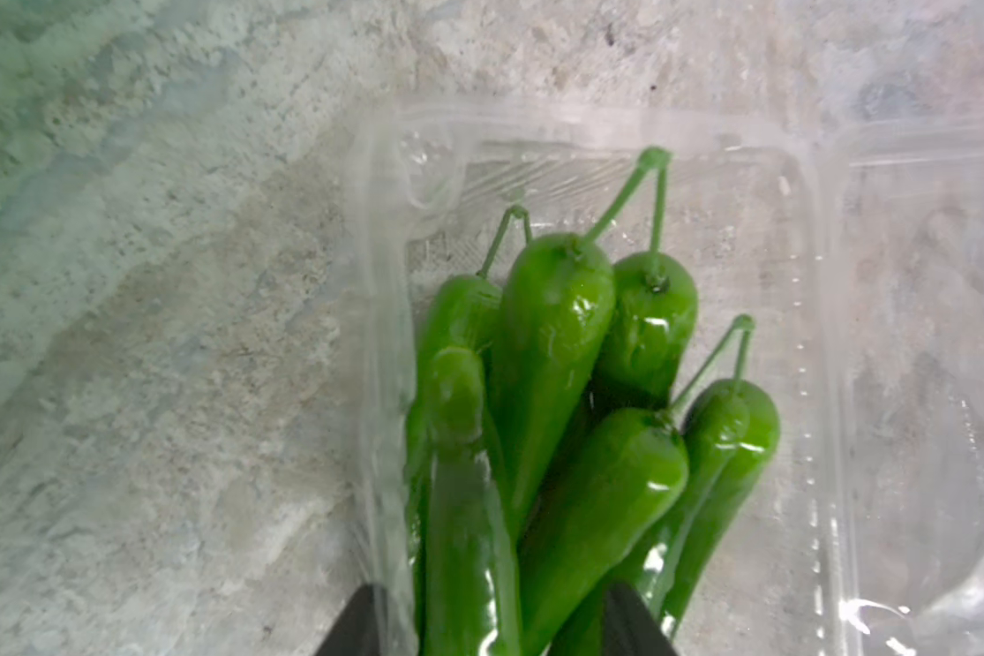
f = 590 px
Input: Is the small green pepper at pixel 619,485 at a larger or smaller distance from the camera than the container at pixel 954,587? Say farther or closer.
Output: closer
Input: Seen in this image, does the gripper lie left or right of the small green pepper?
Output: left
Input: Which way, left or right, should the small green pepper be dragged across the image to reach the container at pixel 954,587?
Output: right
